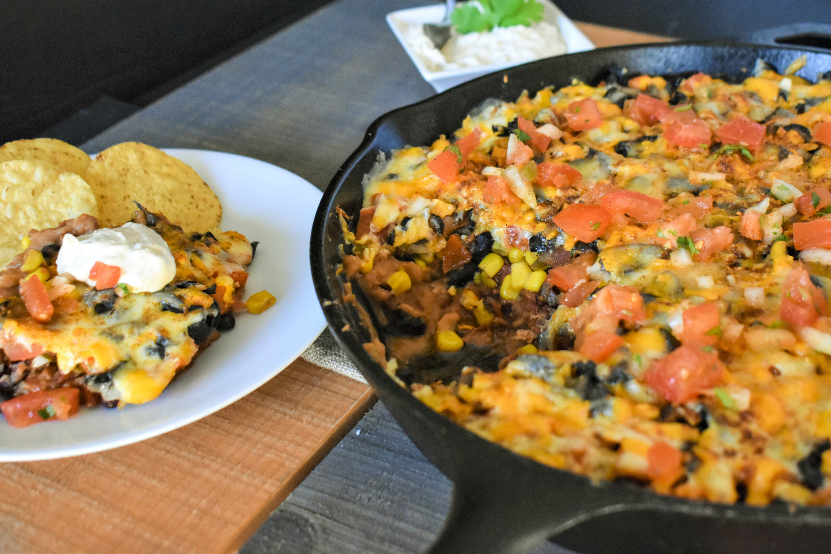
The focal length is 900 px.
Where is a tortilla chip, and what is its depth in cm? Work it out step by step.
Location: (151, 187)
Endpoints: (88, 169), (221, 209)
Size in the image = sqrt((221 - 88)**2 + (209 - 169)**2) = 139 px
Actual size ~ 6.3 cm
Depth = focal length * actual size / size in the image = 900 * 6.3 / 139 = 40.8 cm
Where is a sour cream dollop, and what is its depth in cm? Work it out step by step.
Location: (121, 254)
Endpoints: (59, 250), (175, 262)
Size in the image = sqrt((175 - 59)**2 + (262 - 250)**2) = 117 px
Actual size ~ 4.2 cm
Depth = focal length * actual size / size in the image = 900 * 4.2 / 117 = 32.3 cm
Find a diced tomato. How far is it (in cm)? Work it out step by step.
Location: (685, 372)
Endpoints: (646, 384), (722, 363)
Size in the image = sqrt((722 - 646)**2 + (384 - 363)**2) = 79 px
Actual size ~ 2.3 cm
Depth = focal length * actual size / size in the image = 900 * 2.3 / 79 = 26.2 cm
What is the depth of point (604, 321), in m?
0.295
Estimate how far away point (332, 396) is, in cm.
33.5
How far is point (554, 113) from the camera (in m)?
0.402
